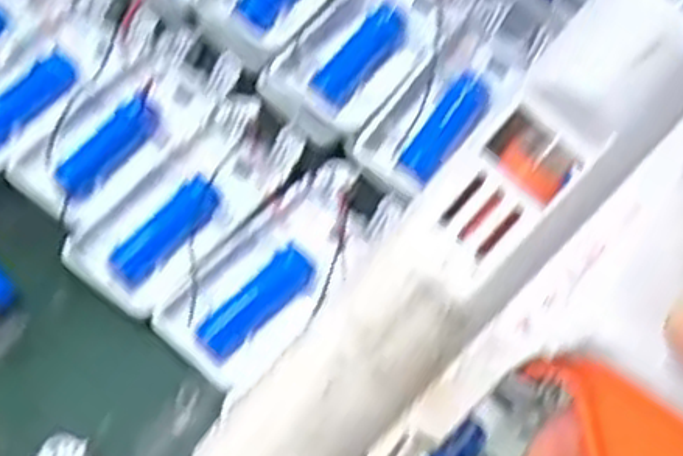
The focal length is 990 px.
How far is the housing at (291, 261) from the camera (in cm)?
36.4
